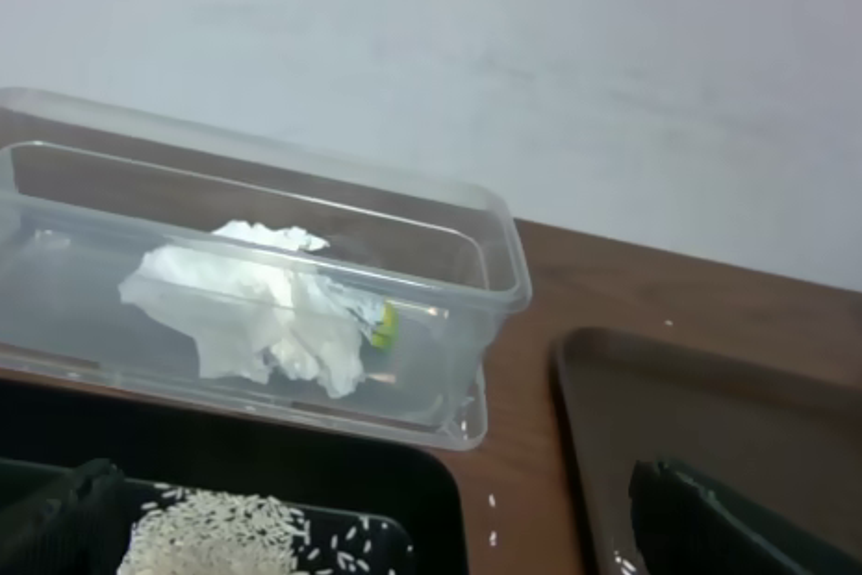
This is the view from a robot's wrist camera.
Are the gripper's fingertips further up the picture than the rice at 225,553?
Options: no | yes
yes
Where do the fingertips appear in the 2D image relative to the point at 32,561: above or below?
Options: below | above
above
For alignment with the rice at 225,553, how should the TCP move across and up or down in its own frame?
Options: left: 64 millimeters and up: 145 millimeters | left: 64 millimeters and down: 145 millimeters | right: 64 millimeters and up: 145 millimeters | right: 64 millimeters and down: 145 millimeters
left: 64 millimeters and down: 145 millimeters
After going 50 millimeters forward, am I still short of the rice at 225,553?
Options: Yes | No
Yes
